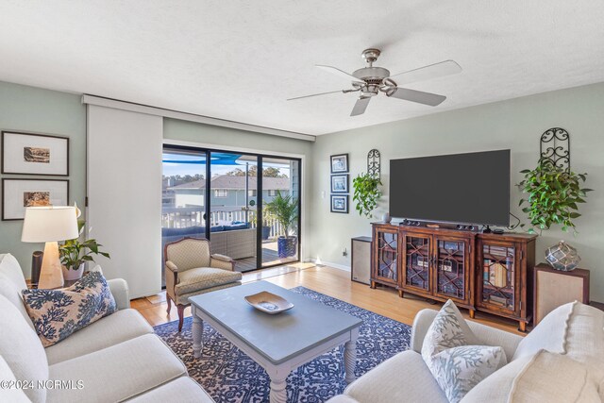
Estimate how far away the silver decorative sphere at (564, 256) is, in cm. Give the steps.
Edges: (545, 256), (579, 256)
Physical span ≈ 32.4 cm
Span in the image = 579 - 545 = 34 px
Focal length ≈ 300 px
Depth = focal length · physical span / span in the image = 300 · 32.4 / 34 = 285.9 cm
